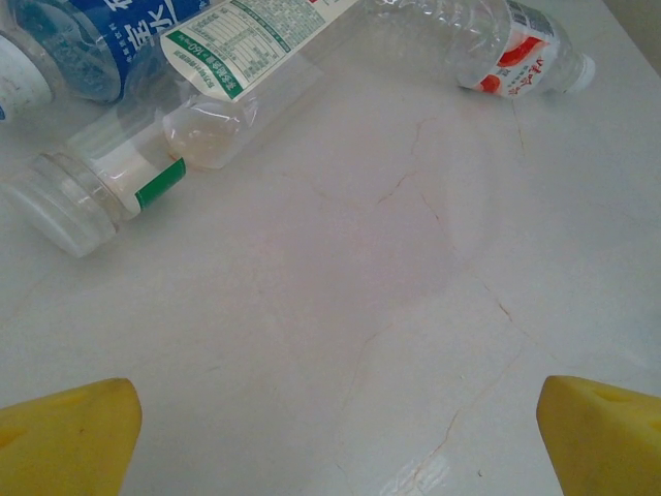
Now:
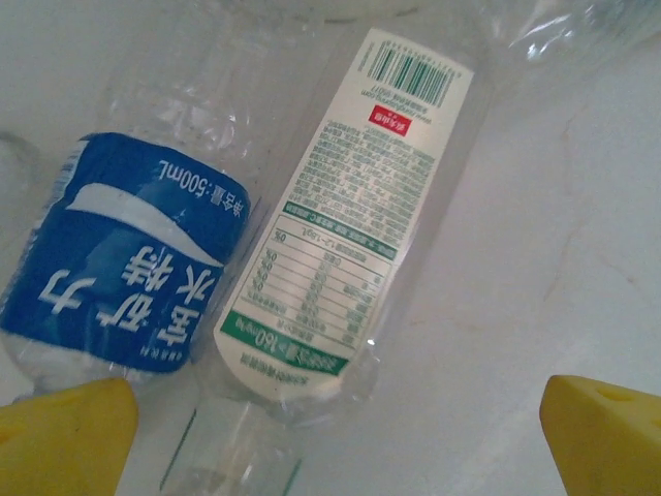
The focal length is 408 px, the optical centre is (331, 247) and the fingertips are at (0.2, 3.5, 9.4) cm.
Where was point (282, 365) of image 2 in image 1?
[201, 63]
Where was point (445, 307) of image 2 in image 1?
[308, 171]
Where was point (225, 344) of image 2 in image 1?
[166, 43]
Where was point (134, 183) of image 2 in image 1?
out of view
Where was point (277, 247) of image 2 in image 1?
[220, 14]
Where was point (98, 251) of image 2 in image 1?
out of view
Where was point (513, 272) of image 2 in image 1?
[362, 176]
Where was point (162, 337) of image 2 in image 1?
[127, 30]
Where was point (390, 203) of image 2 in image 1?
[294, 26]
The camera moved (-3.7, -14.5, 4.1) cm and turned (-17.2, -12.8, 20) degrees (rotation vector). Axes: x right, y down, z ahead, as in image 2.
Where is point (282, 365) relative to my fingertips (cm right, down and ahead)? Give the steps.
Same point in image 1: (201, 63)
Lens distortion: small
With the camera's turn undone = (201, 63) rotated by (17.2, 12.8, -20) degrees = (198, -39)
Shift in y = -39 - 365 = -404 px
Pixels from centre = -39 - 247 = -286 px
Depth = (focal length * move down - pixels from centre * move ahead) / shift = (408 * (-14.5) - (-286) * 4.1) / (-404) = (-5916 - (-1172.6)) / (-404) = -4743.4 / (-404) = 11.7 cm
Right of the camera = (x - centre x) * depth / focal length = (282 - 331) * 11.7 / 408 = -1.4 cm
Down from the camera = (y - centre y) * depth / focal length = (365 - 247) * 11.7 / 408 = 3.4 cm
From the fingertips = (right, down, depth) - fingertips = (-1.4, 3.4, 11.7) - (0.2, 3.5, 9.4) = (-1.6, -0.1, 2.3) cm
Would closing now pinch that exact spot? no
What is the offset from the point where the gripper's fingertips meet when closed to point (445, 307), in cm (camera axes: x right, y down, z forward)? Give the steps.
Same point in image 1: (308, 171)
Lens distortion: small
With the camera's turn undone = (308, 171) rotated by (17.2, 12.8, -20) degrees = (350, 31)
Shift in y = 31 - 307 = -276 px
Pixels from centre = 31 - 247 = -216 px
Depth = (focal length * move down - pixels from centre * move ahead) / shift = (408 * (-14.5) - (-216) * 4.1) / (-276) = (-5916 - (-885.6)) / (-276) = -5030.4 / (-276) = 18.2 cm
Right of the camera = (x - centre x) * depth / focal length = (445 - 331) * 18.2 / 408 = 5.1 cm
Down from the camera = (y - centre y) * depth / focal length = (307 - 247) * 18.2 / 408 = 2.7 cm
From the fingertips = (right, down, depth) - fingertips = (5.1, 2.7, 18.2) - (0.2, 3.5, 9.4) = (4.9, -0.8, 8.8) cm
Would closing now pinch that exact spot? no
